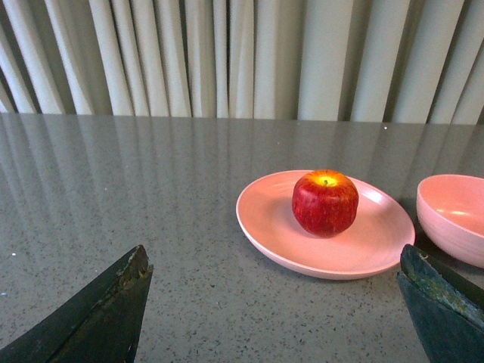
> Suppose the picture is shown in a mirror. Does the apple then appear on the left?
yes
> In standard image coordinates, is the x value of the plate at (367, 249) less than half the image width?
no
> Would the part of the plate at (367, 249) survive a crop that discards the left half of the image?
yes
